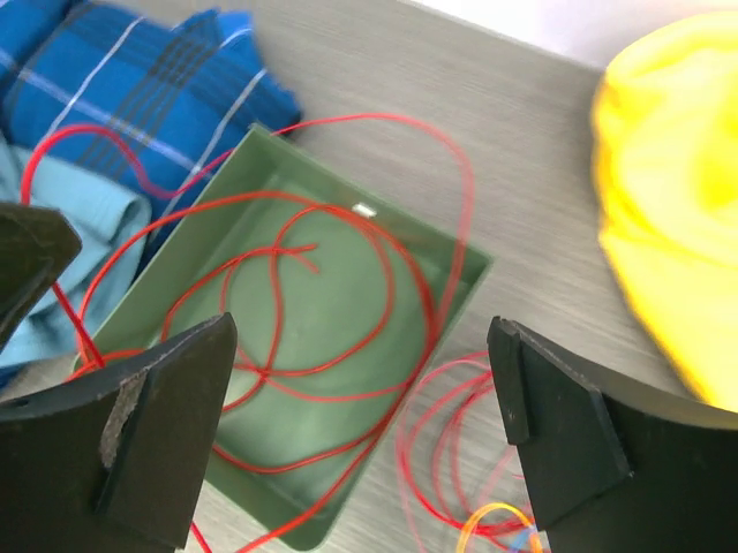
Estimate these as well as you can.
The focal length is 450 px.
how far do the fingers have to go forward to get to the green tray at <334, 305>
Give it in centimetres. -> 11.2 cm.
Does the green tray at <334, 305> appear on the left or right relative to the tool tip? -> Left.
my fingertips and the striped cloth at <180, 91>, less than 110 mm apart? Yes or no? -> No.
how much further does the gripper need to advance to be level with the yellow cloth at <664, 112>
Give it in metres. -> 0.153 m.
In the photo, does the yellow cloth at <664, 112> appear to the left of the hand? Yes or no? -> No.
